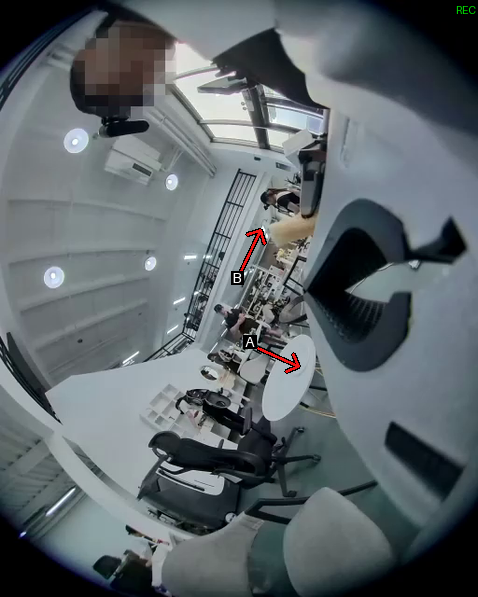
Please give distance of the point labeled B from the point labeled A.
19.1 feet
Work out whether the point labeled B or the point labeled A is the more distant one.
Looks like the point labeled B.
